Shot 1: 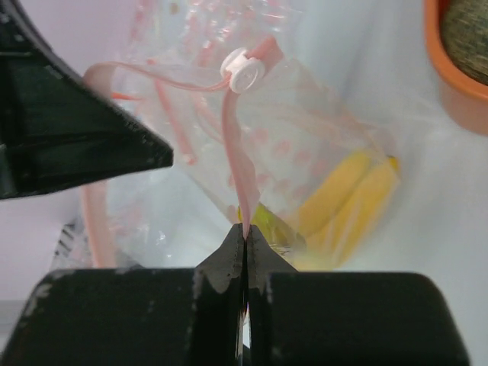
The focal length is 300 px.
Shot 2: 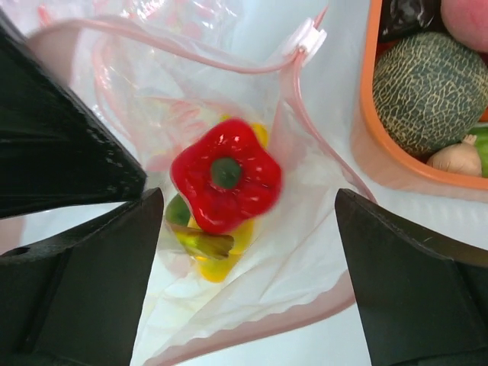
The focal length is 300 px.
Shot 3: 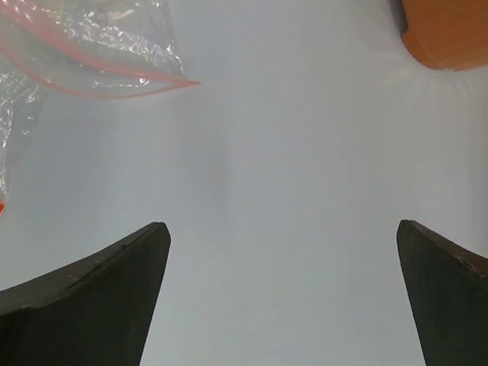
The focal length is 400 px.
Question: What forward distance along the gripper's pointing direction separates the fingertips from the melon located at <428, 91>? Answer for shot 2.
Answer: 0.14 meters.

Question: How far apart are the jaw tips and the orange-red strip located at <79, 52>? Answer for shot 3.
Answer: 0.23 meters.

